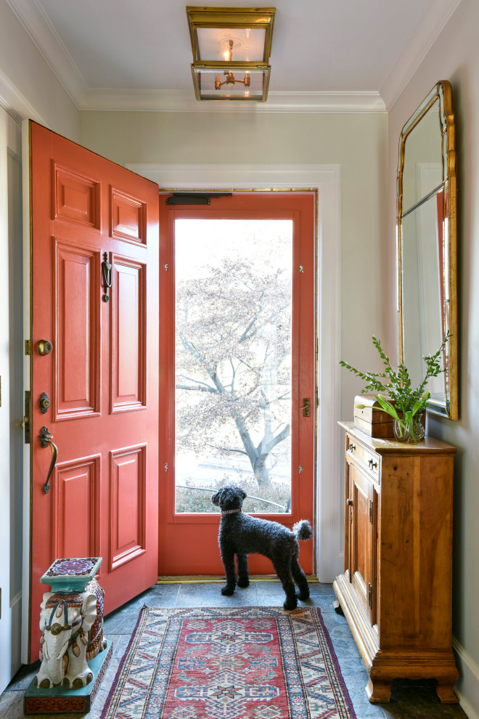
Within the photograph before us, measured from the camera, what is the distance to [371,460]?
6.56 ft

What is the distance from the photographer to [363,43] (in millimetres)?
2381

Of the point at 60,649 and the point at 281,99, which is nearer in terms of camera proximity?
the point at 60,649

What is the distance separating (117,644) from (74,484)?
0.74 m

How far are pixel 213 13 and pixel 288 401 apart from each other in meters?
1.97

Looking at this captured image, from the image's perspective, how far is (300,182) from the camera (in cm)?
288

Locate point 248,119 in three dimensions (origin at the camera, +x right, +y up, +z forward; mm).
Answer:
(53, 1391, 2861)

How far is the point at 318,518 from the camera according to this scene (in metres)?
2.88

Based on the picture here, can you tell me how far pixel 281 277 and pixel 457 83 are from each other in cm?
132

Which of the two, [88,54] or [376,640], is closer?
[376,640]

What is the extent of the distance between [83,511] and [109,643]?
1.88ft

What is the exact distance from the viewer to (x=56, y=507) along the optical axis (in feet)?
7.12

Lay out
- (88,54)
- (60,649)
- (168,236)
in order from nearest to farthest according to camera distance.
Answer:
(60,649) → (88,54) → (168,236)

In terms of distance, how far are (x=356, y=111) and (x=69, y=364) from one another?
84.6 inches

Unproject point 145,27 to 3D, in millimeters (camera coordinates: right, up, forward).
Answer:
(-430, 1519, 2258)

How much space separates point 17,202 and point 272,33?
1368 millimetres

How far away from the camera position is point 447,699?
6.05 ft

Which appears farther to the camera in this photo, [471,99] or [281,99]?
[281,99]

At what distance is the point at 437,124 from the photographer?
204 cm

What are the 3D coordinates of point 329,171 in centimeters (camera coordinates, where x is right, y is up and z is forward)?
(53, 109, 287)

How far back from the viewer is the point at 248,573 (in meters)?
2.87

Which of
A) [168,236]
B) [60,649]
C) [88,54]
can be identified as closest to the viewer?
[60,649]

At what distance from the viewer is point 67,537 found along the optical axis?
223 cm
